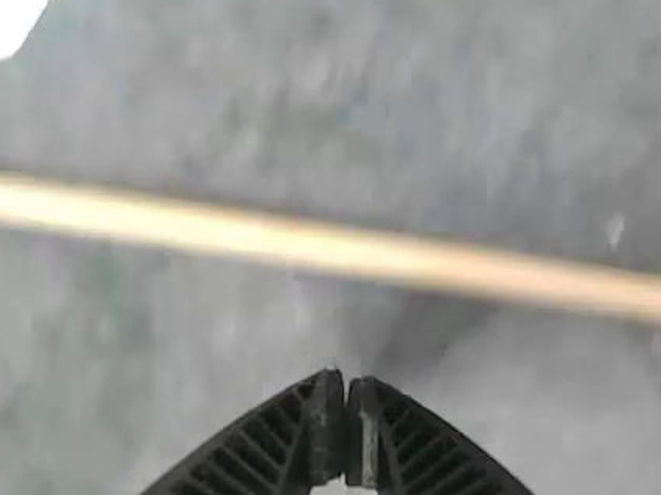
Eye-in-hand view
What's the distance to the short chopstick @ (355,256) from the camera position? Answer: About 11.9 cm.
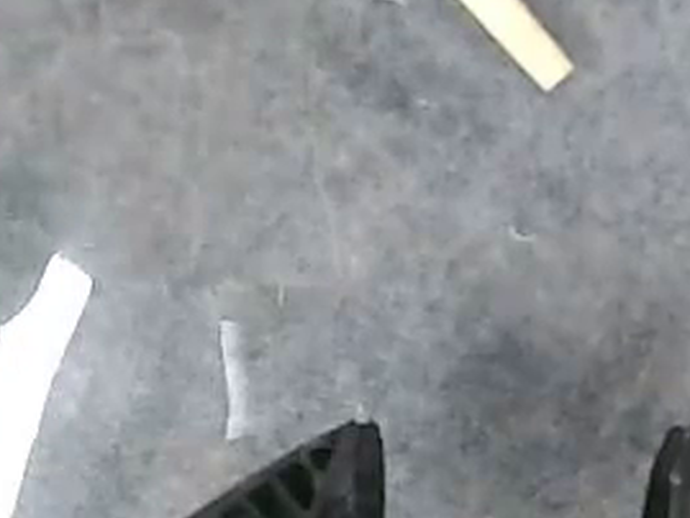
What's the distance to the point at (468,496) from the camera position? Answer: About 14.5 cm.
